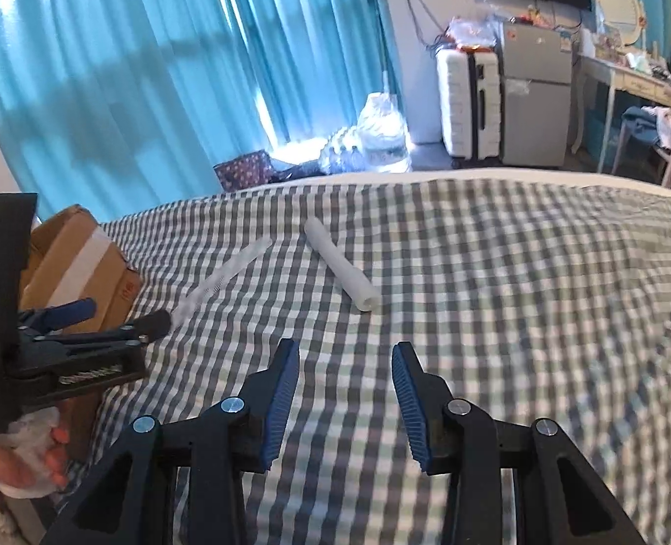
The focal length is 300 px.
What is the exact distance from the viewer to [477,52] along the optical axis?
998 millimetres

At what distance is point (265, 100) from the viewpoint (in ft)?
5.843

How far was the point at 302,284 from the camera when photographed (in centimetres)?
27.4

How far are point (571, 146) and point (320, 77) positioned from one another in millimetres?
1688

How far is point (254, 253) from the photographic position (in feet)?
1.034

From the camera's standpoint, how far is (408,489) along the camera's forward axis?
0.141 meters

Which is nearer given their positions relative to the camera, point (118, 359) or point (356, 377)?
point (118, 359)

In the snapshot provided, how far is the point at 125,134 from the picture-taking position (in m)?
0.826

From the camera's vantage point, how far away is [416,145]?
1.740 meters

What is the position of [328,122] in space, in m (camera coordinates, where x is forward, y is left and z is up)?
(1.898, 0.056, 1.028)

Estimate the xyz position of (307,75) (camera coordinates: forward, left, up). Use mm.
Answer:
(1660, 191, 1273)

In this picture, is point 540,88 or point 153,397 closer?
point 153,397

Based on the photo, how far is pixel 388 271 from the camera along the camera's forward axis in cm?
25.8

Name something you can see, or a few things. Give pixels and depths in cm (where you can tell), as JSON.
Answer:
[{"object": "comb", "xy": [228, 274], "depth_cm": 30.5}, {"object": "tube", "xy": [341, 265], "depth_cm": 26.9}, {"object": "box", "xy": [80, 260]}]

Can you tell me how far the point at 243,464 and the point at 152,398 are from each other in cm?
22.7

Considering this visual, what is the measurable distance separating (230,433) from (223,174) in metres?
1.661

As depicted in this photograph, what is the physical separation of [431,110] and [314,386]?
6.113 feet

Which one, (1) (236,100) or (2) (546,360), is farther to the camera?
(1) (236,100)
